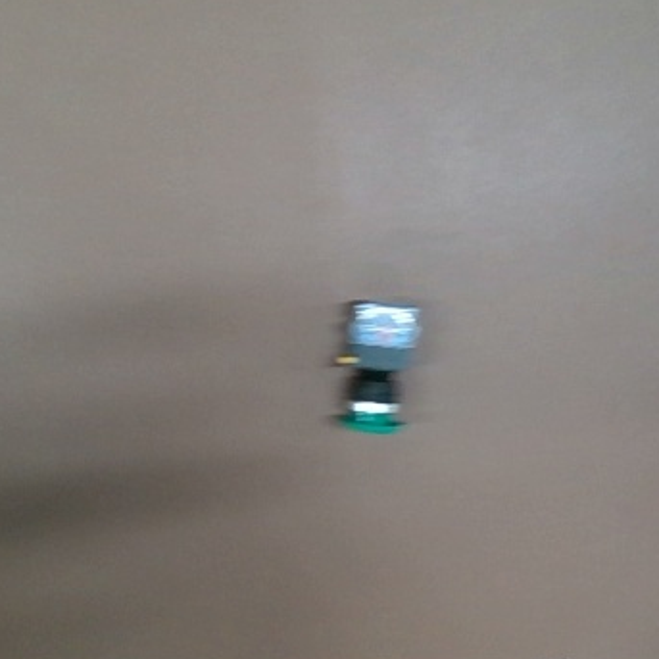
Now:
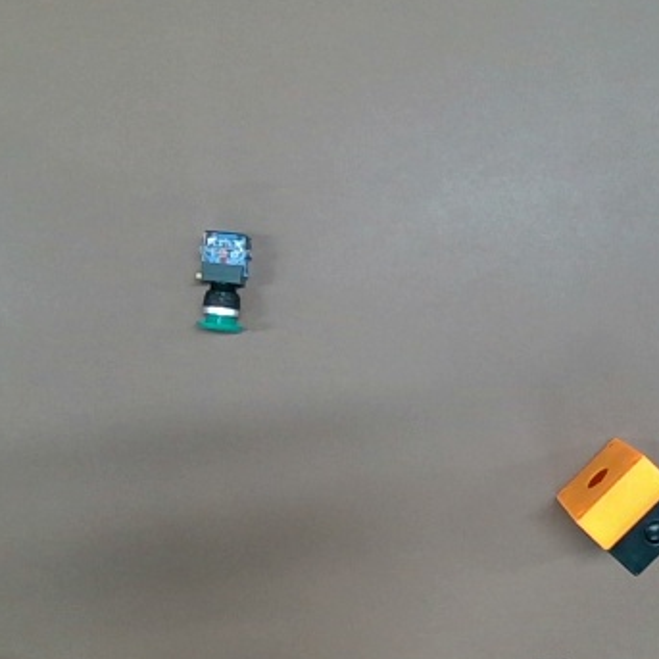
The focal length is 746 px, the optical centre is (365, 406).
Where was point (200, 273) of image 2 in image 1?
[353, 357]
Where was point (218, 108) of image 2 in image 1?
[371, 133]
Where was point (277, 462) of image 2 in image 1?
[430, 584]
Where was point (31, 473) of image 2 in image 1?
[107, 607]
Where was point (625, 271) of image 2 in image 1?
out of view
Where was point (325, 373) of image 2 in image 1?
[496, 476]
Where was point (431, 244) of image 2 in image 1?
[638, 317]
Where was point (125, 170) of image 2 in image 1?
[241, 214]
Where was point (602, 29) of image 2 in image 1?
out of view
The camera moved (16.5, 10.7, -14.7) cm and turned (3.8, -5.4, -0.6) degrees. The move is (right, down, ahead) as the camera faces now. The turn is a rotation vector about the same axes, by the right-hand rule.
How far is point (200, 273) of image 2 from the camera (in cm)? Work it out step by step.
Match in image 1: (353, 357)
Lens distortion: small
With the camera's turn undone = (353, 357) rotated by (-3.8, 5.4, 0.6) degrees = (424, 407)
Disparity in x = 424 - 200 = 224 px
Pixels from centre = 424 - 365 = 59 px
Depth = (focal length · move right - pixels from centre · move ahead) / disparity = (746 · 16.5 - 59 · (-14.7)) / 224 = (12309 - (-867.3)) / 224 = 13176.3 / 224 = 58.8 cm
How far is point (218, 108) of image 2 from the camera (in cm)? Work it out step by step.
Match in image 1: (371, 133)
Lens distortion: small
With the camera's turn undone = (371, 133) rotated by (-3.8, 5.4, 0.6) degrees = (443, 187)
Disparity in x = 443 - 218 = 225 px
Pixels from centre = 443 - 365 = 78 px
Depth = (focal length · move right - pixels from centre · move ahead) / disparity = (746 · 16.5 - 78 · (-14.7)) / 225 = (12309 - (-1146.6)) / 225 = 13455.6 / 225 = 59.8 cm
